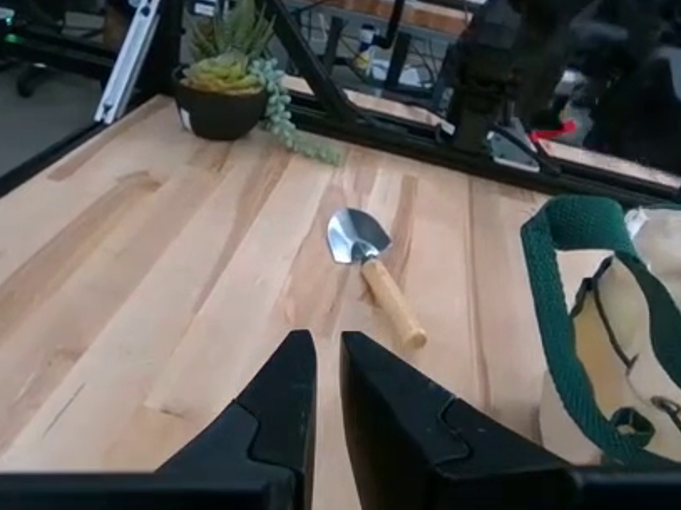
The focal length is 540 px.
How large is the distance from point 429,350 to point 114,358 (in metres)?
0.20

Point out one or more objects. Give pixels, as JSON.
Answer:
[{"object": "bag", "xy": [666, 362]}]

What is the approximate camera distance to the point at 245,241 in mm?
420

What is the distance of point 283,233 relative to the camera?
441mm

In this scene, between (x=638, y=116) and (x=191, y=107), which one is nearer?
(x=638, y=116)

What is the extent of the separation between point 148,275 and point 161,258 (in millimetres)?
21

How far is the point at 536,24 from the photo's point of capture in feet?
1.30

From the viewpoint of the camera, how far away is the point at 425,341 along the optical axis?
367 millimetres

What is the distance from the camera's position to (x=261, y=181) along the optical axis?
1.657 feet

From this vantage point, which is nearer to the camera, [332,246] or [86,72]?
[332,246]

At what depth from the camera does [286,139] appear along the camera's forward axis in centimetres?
56.8

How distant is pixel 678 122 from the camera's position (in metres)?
0.27

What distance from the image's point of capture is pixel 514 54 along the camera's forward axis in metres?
0.55

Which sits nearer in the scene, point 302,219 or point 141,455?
point 141,455

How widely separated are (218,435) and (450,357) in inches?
12.40

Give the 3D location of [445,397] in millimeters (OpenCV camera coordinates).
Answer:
(15, 20, 78)

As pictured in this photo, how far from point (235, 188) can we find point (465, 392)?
265 millimetres

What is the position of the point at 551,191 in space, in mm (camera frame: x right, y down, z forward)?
(225, -68, 613)
